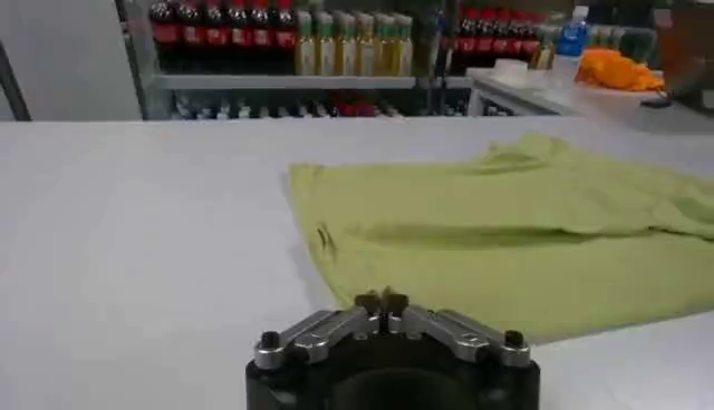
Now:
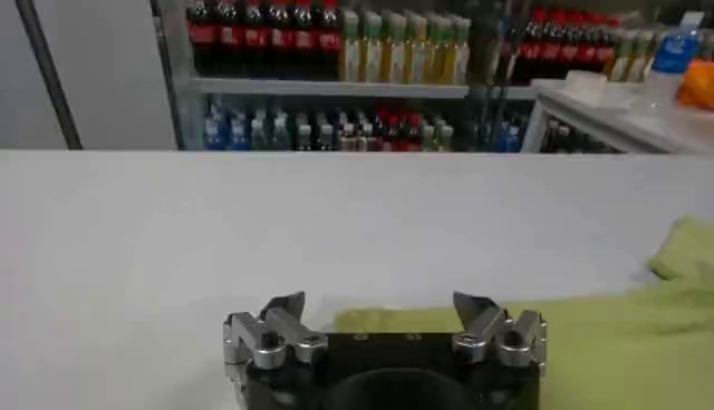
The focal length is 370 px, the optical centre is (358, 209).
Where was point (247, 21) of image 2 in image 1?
[208, 21]
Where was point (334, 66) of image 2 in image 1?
[292, 61]
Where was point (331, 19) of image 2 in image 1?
[287, 18]
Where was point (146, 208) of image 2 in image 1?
[138, 156]
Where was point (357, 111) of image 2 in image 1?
[316, 104]
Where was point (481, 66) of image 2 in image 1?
[424, 59]
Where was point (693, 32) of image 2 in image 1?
[583, 23]
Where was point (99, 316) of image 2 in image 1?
[117, 213]
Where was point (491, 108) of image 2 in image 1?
[434, 97]
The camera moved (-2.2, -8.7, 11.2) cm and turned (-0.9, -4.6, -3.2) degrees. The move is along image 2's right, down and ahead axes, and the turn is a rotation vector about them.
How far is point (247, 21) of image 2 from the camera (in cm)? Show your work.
Same point in image 1: (208, 21)
Lens distortion: small
Without the rotation = (208, 21) rotated by (0.9, 4.6, 3.2) degrees = (251, 12)
Disparity in y = 12 - 21 = -9 px, too small to triangulate
Estimated depth: about 104.4 cm
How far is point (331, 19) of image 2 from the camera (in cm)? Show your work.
Same point in image 1: (287, 18)
Lens distortion: small
Without the rotation = (287, 18) rotated by (0.9, 4.6, 3.2) degrees = (328, 10)
Disparity in y = 10 - 19 = -9 px, too small to triangulate
Estimated depth: about 108.7 cm
